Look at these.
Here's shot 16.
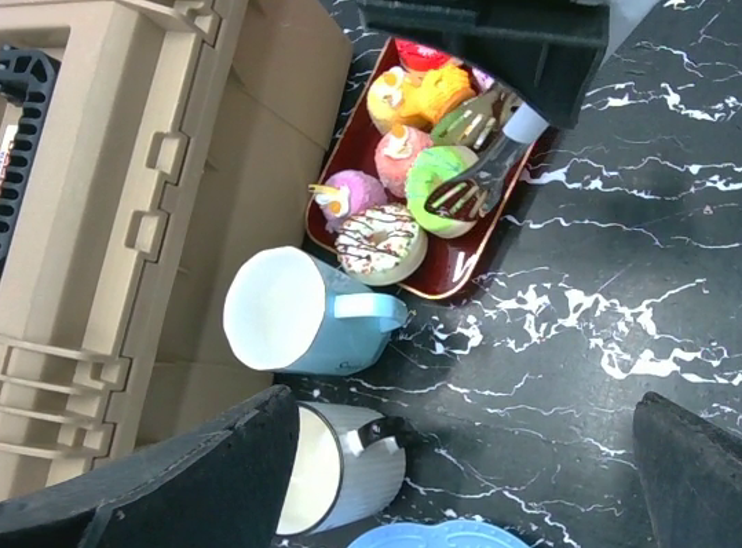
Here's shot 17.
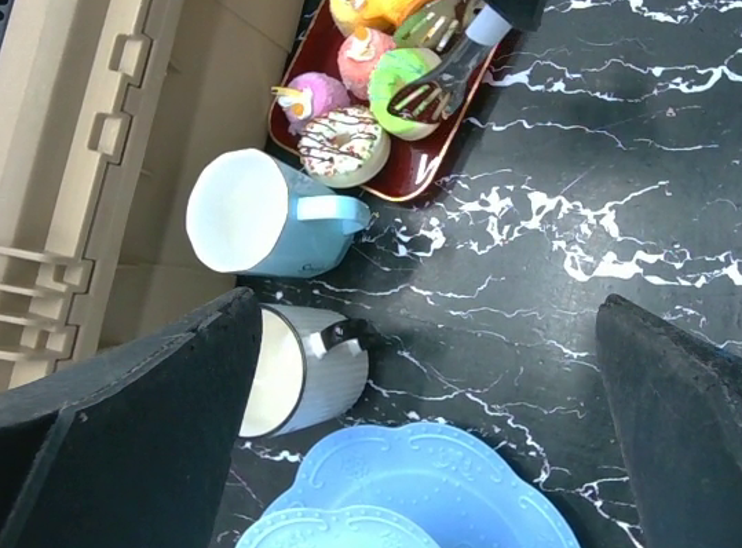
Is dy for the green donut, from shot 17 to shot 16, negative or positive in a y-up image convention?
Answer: negative
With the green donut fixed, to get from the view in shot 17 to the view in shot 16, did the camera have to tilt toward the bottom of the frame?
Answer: no
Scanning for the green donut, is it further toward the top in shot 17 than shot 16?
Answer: yes
